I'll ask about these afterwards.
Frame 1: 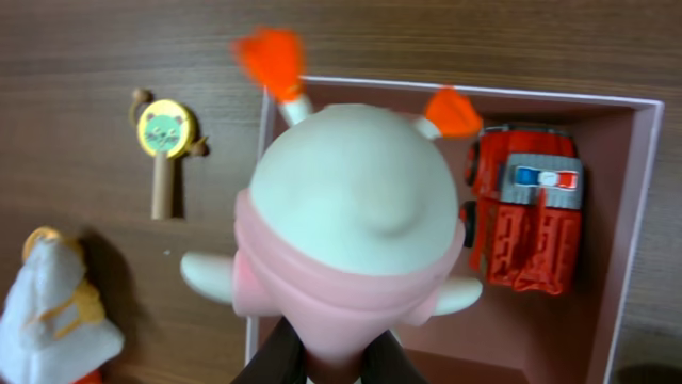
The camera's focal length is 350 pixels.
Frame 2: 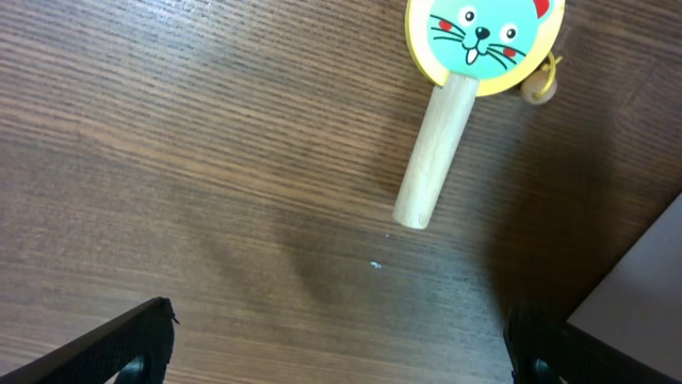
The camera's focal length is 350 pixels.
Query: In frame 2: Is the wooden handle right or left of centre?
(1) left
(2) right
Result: (2) right
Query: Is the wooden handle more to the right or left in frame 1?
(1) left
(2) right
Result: (1) left
